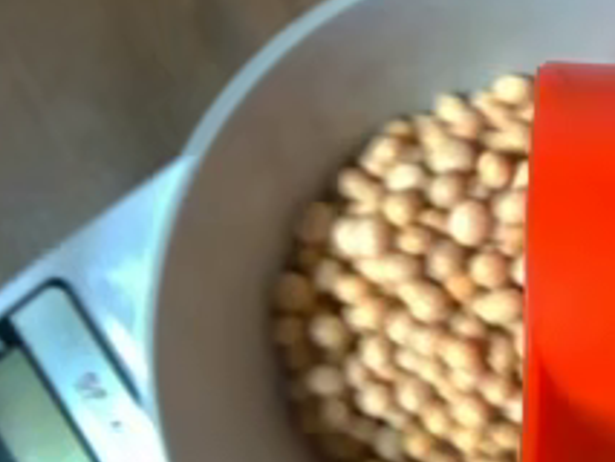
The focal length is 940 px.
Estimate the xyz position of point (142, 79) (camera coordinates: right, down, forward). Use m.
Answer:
(-0.039, -0.037, 0.250)

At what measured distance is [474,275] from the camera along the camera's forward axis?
0.17 m

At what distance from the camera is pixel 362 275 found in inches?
6.94

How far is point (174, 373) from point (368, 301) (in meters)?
0.04

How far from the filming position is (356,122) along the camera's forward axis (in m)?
0.17

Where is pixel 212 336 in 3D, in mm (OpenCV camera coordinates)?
(-16, 19, 170)

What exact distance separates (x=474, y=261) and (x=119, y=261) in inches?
3.52

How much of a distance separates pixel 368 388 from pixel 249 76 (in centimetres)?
5.9

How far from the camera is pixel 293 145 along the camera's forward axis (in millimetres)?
170

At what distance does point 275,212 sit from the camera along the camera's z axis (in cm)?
17.5

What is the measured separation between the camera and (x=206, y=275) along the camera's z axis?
0.17 metres

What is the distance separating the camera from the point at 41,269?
23.1cm

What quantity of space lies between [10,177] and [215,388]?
0.12 m

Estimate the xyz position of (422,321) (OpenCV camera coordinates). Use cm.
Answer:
(2.1, 1.7, 17.1)

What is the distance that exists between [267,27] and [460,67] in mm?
86

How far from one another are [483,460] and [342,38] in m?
0.08

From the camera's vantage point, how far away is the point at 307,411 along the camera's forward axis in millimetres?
177

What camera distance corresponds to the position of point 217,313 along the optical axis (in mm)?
171
